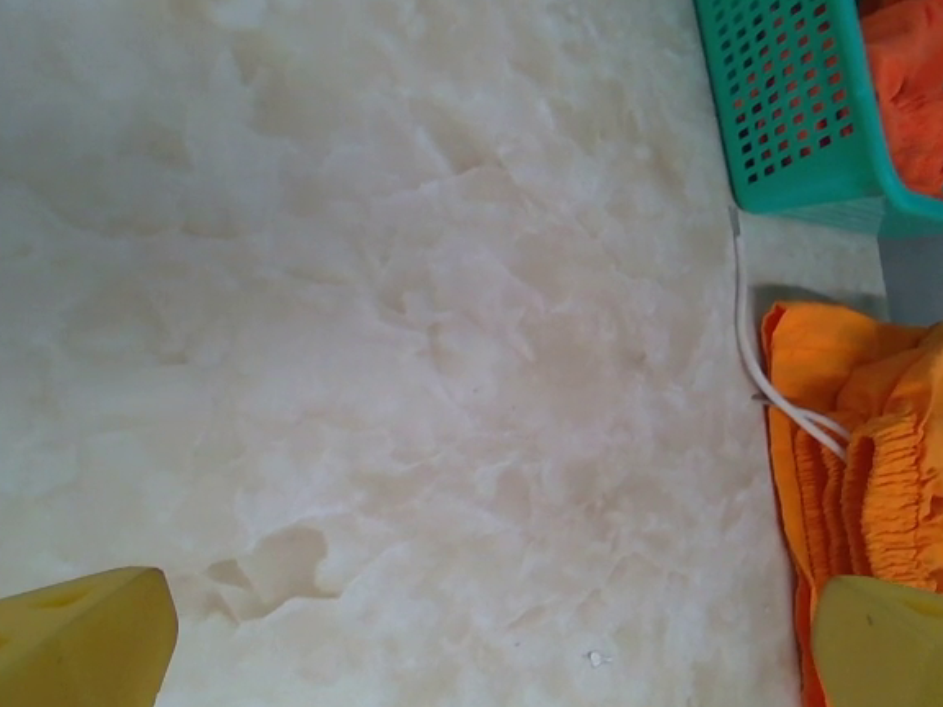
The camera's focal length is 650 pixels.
Given the gripper's current pointing direction, how far ahead of the fingertips is the basket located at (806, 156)? Measure in mm.
=> 338 mm.
Please state the horizontal and vertical adjustment that aligns the gripper's axis with the basket. Measure in mm.
=> 190 mm to the right, 19 mm up.
